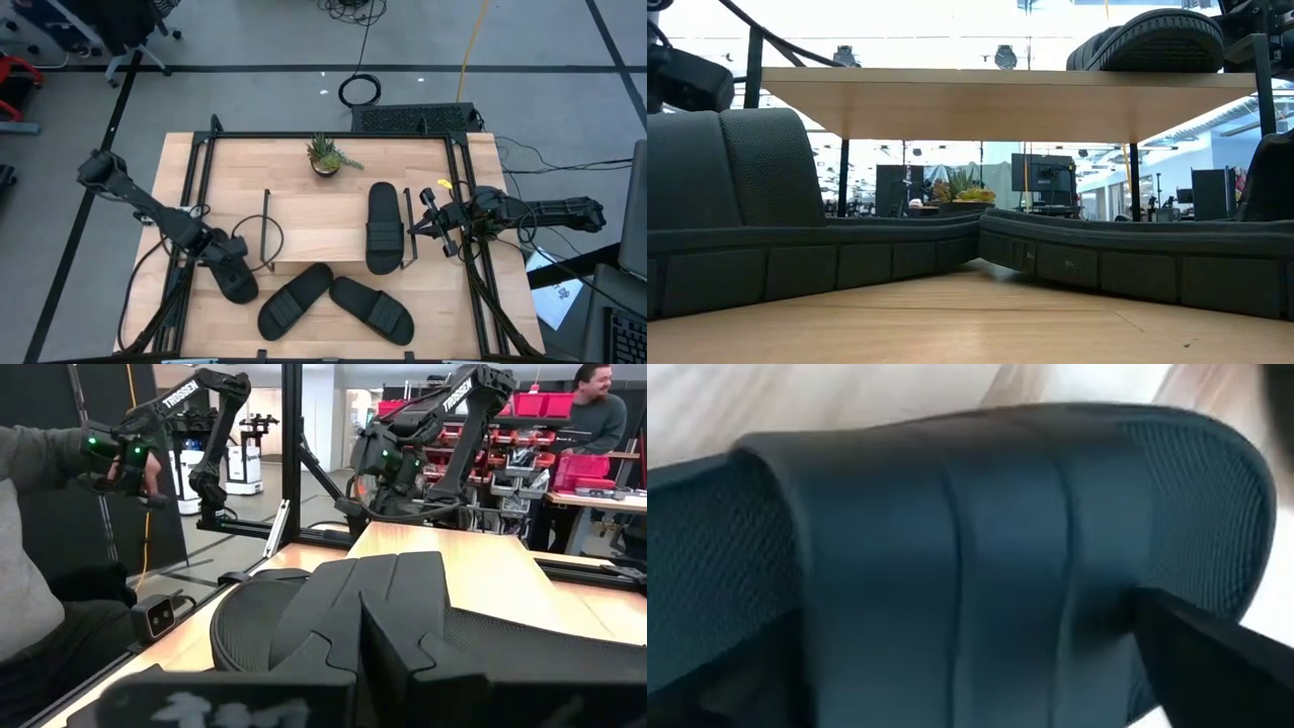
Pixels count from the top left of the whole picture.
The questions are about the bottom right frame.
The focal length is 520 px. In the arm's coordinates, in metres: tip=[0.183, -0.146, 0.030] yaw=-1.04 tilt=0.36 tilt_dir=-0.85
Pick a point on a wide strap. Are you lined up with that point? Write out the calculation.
Wide strap: at (956, 576)
Going straight down, the gripper lands at: (993, 607)
Offset right in the image ≈ -0.013 m
Offset up in the image ≈ 0.013 m
Image right, in the arm's axes = (cos(yaw), sin(yaw)) = (cos(-1.04), sin(-1.04)) = (0.506, -0.862)
Image up, in the arm's axes = (-sin(yaw), cos(yaw)) = (0.862, 0.506)
Move = offset right × image right + offset up × image up = -0.013 × (0.506, -0.862) + 0.013 × (0.862, 0.506) = (0.005, 0.018) m
Target = tip + move = (0.183, -0.146) + (0.005, 0.018) = (0.188, -0.128) m
Distance to move = √(0.005² + 0.018²) = 0.019 m
Lined up (within 0.02 m)? 0.019 < 0.02, so yes
